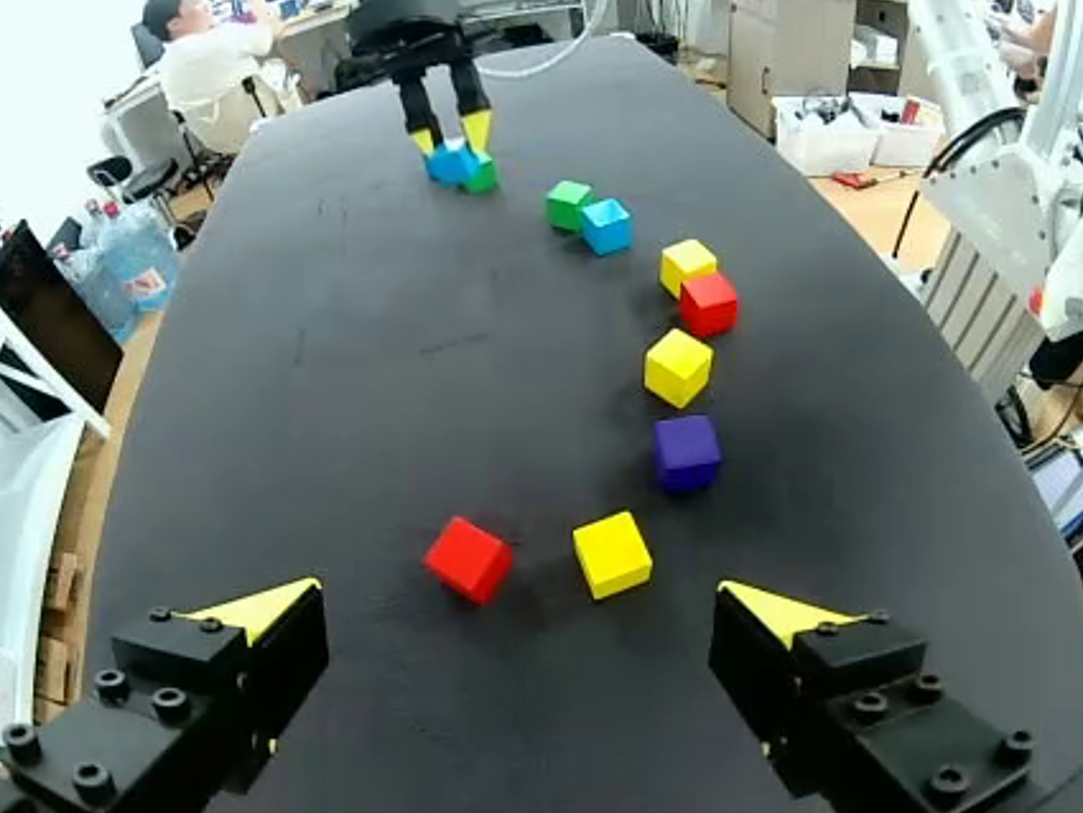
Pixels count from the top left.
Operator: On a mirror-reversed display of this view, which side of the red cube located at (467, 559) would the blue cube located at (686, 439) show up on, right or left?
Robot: left
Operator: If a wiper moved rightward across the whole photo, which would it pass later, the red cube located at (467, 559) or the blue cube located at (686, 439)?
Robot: the blue cube
